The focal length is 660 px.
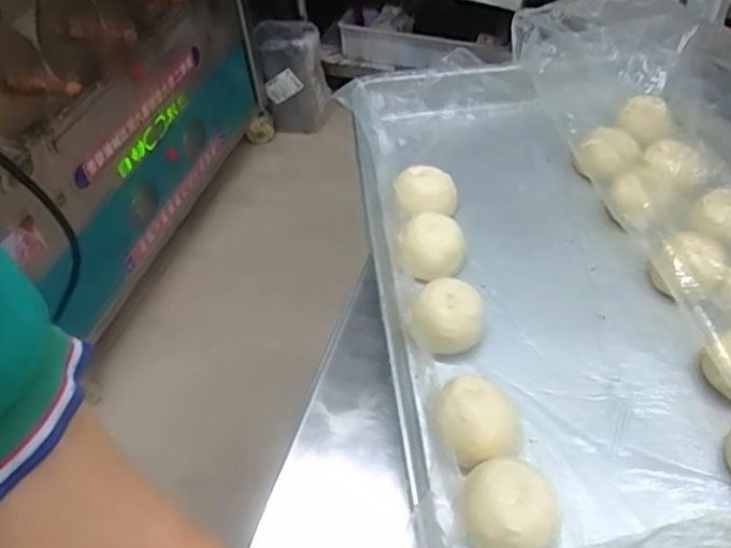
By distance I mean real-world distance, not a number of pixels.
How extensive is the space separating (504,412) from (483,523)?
9.1cm

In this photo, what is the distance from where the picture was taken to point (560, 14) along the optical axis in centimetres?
84.2

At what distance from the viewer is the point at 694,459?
1.607 feet

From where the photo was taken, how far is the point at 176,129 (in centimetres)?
194.3

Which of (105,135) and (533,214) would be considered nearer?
(533,214)

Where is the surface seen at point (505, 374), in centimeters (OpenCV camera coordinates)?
(12.0, 8.6, 56.0)

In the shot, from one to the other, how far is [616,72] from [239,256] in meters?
1.436

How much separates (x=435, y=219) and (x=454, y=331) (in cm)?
14.6

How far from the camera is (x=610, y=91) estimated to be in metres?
0.732

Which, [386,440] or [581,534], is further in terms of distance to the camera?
[386,440]

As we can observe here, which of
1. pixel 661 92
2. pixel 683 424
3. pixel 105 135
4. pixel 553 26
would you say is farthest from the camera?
pixel 105 135

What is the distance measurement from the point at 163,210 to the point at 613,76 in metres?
1.465

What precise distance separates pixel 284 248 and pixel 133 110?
1.801 ft

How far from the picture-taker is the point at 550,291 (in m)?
0.621

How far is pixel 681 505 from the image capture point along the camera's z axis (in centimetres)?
46.0

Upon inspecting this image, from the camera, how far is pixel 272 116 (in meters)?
2.509

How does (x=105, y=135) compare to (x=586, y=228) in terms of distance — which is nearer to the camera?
(x=586, y=228)

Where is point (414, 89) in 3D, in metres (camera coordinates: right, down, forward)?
(0.062, -0.232, 0.832)

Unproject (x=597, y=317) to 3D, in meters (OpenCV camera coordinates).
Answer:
(0.212, 0.040, 0.594)

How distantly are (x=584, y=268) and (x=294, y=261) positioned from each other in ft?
4.380

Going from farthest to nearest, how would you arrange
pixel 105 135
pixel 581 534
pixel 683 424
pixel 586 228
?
pixel 105 135 → pixel 586 228 → pixel 683 424 → pixel 581 534

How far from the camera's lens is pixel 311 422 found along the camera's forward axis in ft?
1.774

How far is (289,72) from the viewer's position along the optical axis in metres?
2.341
